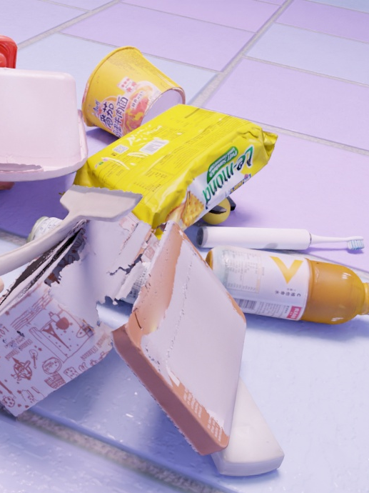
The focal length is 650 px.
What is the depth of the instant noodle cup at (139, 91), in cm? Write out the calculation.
Edges: (85, 124), (171, 79)
Physical size across the view ≈ 14.9 cm
Size in the image = √((171 - 85)² + (124 - 79)²) = 97 px
Depth = focal length · physical size / size in the image = 650 · 14.9 / 97 = 99.8 cm
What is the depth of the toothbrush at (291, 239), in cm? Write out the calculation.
Edges: (197, 236), (363, 241)
Physical size across the view ≈ 20.8 cm
Size in the image = √((363 - 197)² + (241 - 236)²) = 166 px
Depth = focal length · physical size / size in the image = 650 · 20.8 / 166 = 81.4 cm
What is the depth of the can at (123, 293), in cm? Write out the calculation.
Edges: (33, 225), (149, 271)
Physical size across the view ≈ 13.3 cm
Size in the image = √((149 - 33)² + (271 - 225)²) = 125 px
Depth = focal length · physical size / size in the image = 650 · 13.3 / 125 = 69.2 cm
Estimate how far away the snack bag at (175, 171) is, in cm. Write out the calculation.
Edges: (74, 183), (276, 135)
Physical size across the view ≈ 25.8 cm
Size in the image = √((276 - 74)² + (183 - 135)²) = 208 px
Depth = focal length · physical size / size in the image = 650 · 25.8 / 208 = 80.6 cm
